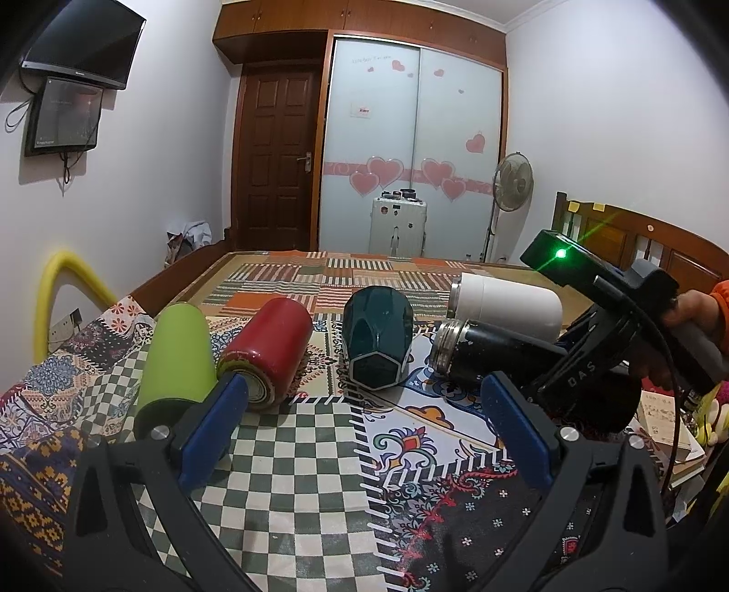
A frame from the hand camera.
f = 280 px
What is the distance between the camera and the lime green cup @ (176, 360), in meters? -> Looks like 0.158 m.
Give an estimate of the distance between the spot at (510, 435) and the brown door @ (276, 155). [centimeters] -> About 287.3 cm apart.
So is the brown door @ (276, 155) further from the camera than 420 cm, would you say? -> no
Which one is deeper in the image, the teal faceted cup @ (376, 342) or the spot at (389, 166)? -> The spot at (389, 166), by depth.
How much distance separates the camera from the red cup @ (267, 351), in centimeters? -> It's roughly 19.8 cm from the lens.
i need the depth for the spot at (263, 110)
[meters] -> 2.210 m, roughly.
